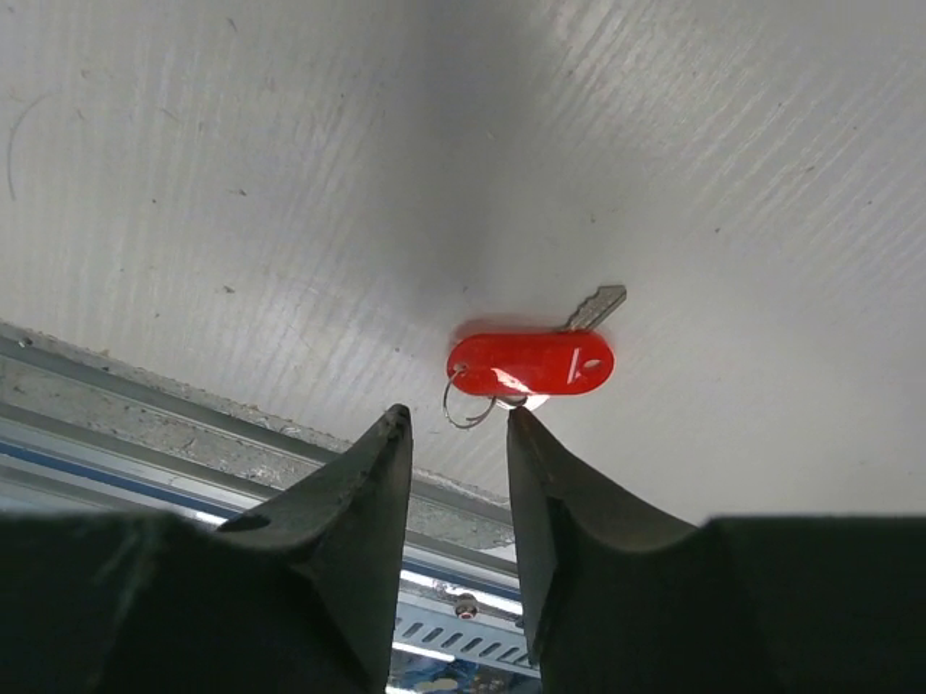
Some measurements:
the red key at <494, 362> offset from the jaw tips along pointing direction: 19 mm.
